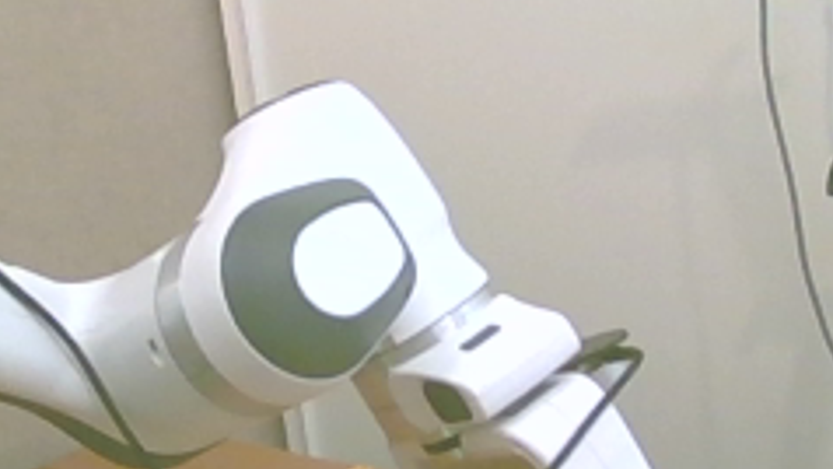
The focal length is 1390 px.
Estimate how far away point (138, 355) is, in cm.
62.8
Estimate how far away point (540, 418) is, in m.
0.622
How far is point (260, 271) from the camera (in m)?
0.583
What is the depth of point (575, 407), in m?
0.625
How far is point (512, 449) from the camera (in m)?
0.659
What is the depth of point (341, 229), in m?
0.609
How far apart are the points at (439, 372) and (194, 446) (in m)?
0.122
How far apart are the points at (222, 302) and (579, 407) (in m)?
0.170
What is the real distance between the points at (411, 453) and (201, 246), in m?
0.223
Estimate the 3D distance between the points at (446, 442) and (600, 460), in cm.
9.3
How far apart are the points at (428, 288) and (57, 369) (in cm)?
17.8
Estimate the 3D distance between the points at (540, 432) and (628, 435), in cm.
4.2
